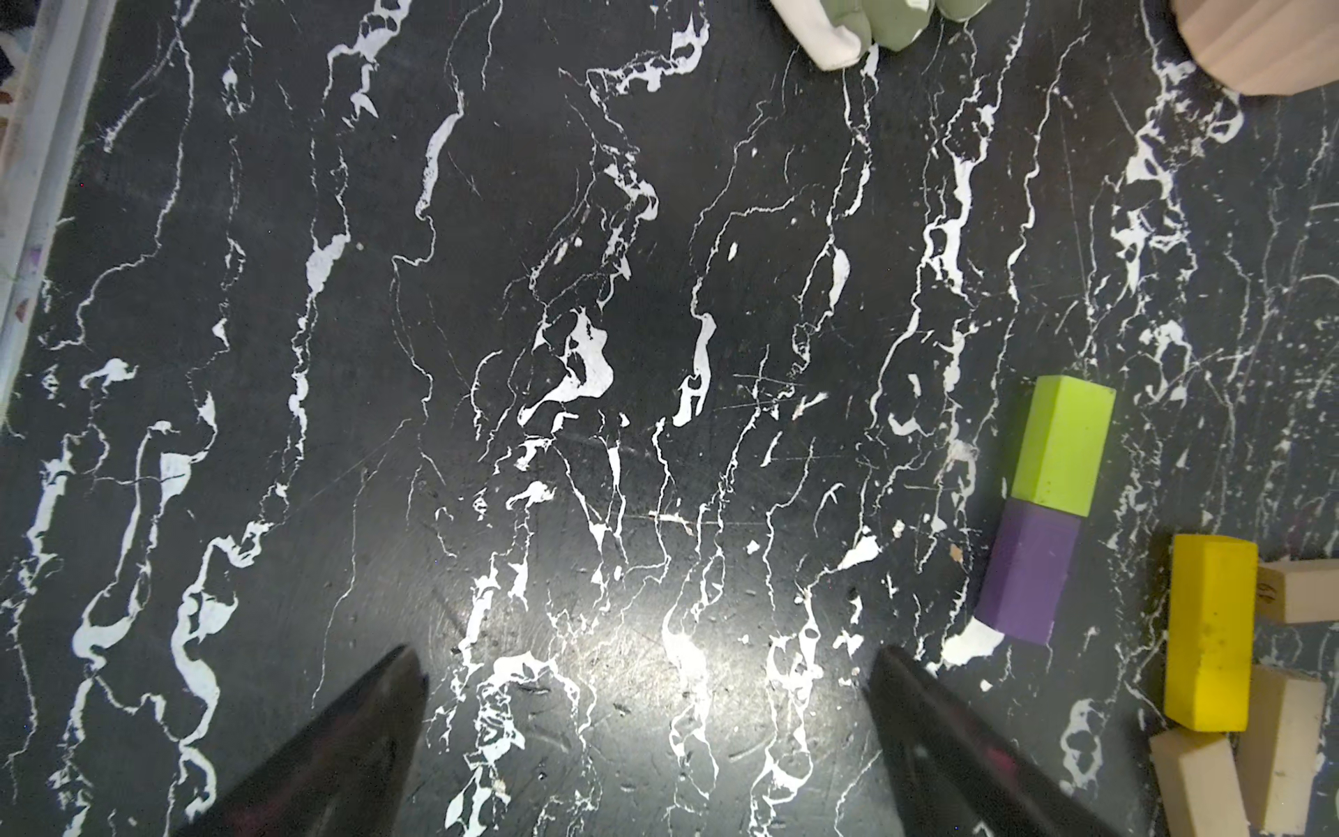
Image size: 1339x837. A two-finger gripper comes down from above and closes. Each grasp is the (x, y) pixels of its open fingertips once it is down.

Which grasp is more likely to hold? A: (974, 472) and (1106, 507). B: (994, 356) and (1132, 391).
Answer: A

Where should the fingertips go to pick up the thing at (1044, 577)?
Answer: [[967, 486], [1105, 520]]

